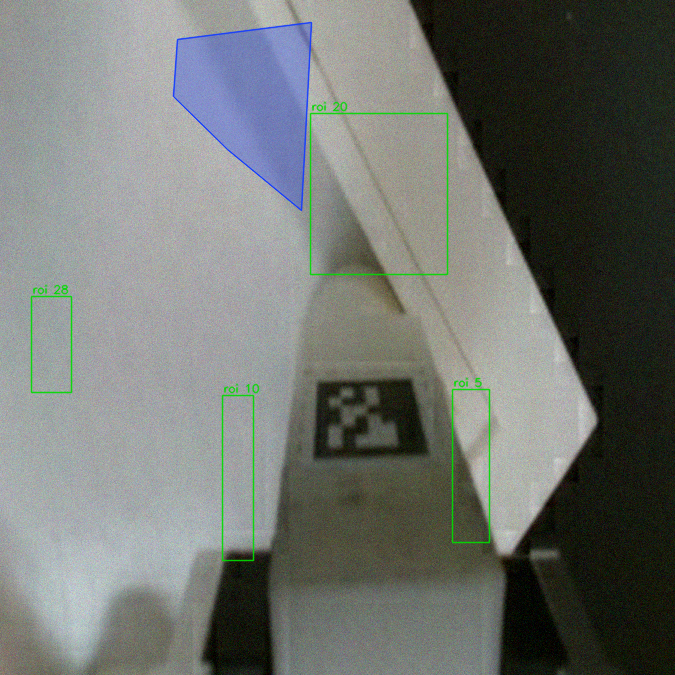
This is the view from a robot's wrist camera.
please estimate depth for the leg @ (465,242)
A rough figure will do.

Roughly 120 millimetres from the viewpoint.

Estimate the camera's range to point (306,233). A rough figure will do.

The depth is 144 millimetres.

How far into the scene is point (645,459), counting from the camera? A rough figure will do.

Around 167 millimetres.

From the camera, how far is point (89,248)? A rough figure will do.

About 141 millimetres from the camera.

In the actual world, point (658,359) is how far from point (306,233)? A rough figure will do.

That's roughly 121 millimetres.

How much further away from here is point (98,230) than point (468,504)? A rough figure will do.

Estimated 73 millimetres.

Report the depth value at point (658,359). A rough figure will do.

Roughly 161 millimetres.

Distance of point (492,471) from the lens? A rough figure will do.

132 millimetres from the camera.

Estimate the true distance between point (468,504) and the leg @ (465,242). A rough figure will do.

About 60 millimetres apart.

